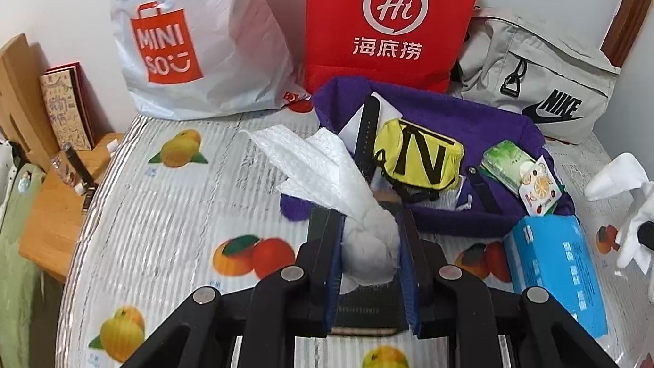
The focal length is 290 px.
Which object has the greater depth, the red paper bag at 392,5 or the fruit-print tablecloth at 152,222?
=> Looks like the red paper bag.
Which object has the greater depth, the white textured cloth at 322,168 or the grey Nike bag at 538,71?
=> Looks like the grey Nike bag.
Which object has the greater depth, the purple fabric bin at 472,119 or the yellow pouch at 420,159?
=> Looks like the purple fabric bin.
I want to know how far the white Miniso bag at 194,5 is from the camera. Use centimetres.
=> Around 22.4 cm.
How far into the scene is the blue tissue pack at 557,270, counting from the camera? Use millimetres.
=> Depth: 222 mm.
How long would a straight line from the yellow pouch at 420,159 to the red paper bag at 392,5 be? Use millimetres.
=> Close to 197 mm.
